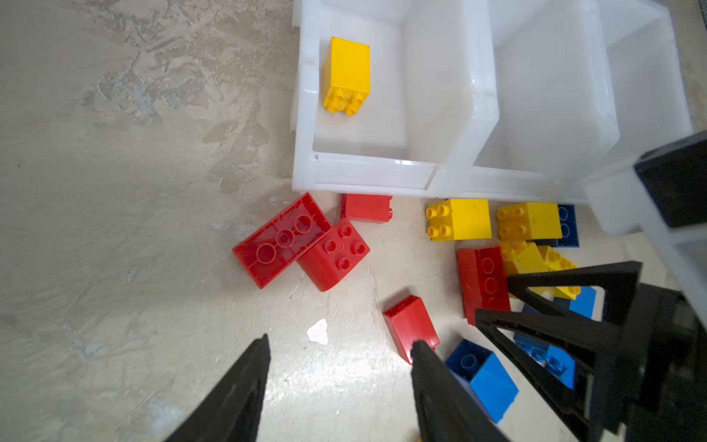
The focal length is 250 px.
[request] Sorting by position in the frame with the highest in the image listed first, which of the yellow brick @ x=460, y=218 or the blue brick @ x=472, y=362 comes first? Answer in JSON.
[reply] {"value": "the yellow brick"}
[request] Measuring the blue brick @ x=472, y=362's sideways offset from the gripper along the camera's right-to-left axis, is it negative or positive? Answer in JSON.
[reply] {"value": "negative"}
